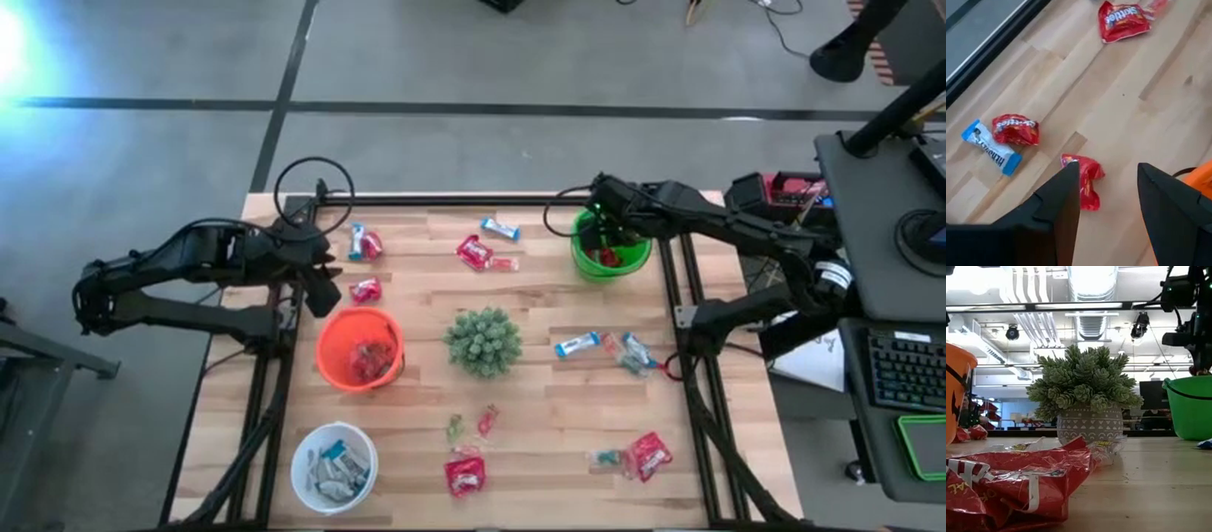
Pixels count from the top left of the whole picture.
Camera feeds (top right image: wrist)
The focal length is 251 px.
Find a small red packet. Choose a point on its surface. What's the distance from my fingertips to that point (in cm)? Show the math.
Where the fingertips would meet: pixel (1110, 173), depth ≈ 11.0 cm
Small red packet: pixel (1086, 181), depth ≈ 30.9 cm
Forward = object depth - fingertip depth = 30.9 - 11.0 = 19.9 cm
Right of the fingertips ≈ -1.0 cm
Down from the fingertips ≈ 4.4 cm
Straight-line distance = √(forward² + right² + down²) = √(19.9² + (-1.0)² + 4.4²) = 20.4 cm
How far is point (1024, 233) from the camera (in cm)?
3.8
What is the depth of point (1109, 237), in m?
0.312
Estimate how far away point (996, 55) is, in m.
0.408
